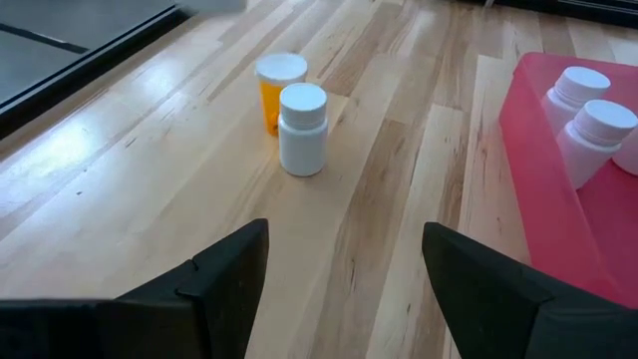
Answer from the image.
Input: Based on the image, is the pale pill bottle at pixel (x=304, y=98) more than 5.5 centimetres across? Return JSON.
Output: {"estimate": false}
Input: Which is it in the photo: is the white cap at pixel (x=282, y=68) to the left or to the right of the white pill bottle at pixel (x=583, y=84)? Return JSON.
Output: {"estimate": "left"}
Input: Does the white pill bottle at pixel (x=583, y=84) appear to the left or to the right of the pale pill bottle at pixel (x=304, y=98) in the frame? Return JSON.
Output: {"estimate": "right"}
